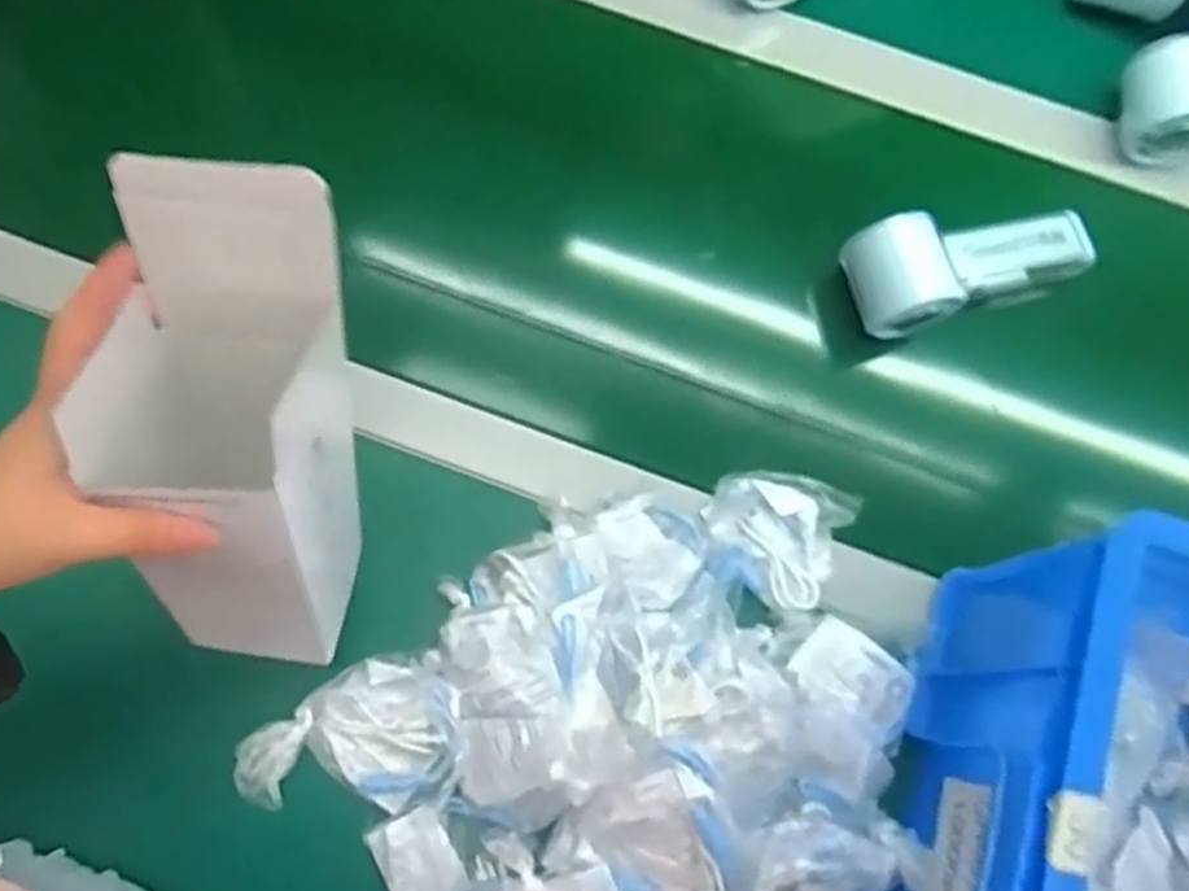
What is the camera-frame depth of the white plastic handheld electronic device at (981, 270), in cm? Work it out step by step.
Edge pixels: (848, 291), (1079, 215)
Physical size parallel to the image plane ≈ 15.5 cm
Size in the image = sqrt((1079 - 848)^2 + (291 - 215)^2) = 243 px
Focal length ≈ 910 px
Depth = focal length * physical size / size in the image = 910 * 15.5 / 243 = 58.0 cm
